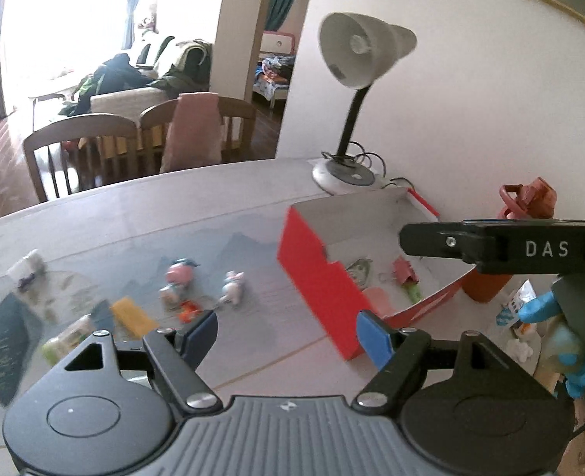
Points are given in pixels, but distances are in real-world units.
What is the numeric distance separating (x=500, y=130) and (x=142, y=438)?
0.743 metres

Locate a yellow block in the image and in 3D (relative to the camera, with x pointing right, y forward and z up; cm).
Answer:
(131,317), at (-19.2, 30.0, -9.4)

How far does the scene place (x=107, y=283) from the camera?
35.6 cm

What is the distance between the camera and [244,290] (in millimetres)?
406

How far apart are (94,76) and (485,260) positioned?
238.4cm

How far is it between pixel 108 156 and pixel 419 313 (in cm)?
184.8

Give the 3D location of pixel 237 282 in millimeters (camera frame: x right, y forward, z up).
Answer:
(-75, 394, -62)

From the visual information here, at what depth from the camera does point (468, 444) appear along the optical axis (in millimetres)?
39

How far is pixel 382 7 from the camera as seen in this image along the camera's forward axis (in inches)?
24.91

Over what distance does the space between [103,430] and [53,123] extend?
1.035 meters

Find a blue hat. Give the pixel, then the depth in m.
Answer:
(186,263), 0.386 m

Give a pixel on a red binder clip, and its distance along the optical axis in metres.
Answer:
[403, 272], 0.466 metres

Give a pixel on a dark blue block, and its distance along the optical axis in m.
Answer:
[103,314], 0.320 m

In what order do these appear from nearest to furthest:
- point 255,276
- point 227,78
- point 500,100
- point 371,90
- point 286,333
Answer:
point 286,333, point 255,276, point 500,100, point 371,90, point 227,78

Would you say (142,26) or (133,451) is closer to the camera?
(133,451)

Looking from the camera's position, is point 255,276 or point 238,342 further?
point 255,276

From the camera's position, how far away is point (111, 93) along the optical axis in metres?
1.363

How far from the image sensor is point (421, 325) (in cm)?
41.5

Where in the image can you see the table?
[143,211]

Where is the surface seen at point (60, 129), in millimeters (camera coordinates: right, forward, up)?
(-751, 670, 360)

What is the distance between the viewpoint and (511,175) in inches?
20.15

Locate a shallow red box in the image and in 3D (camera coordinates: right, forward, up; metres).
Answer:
(314, 266), at (0.028, 0.375, -0.036)

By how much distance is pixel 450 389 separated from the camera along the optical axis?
5.6 cm
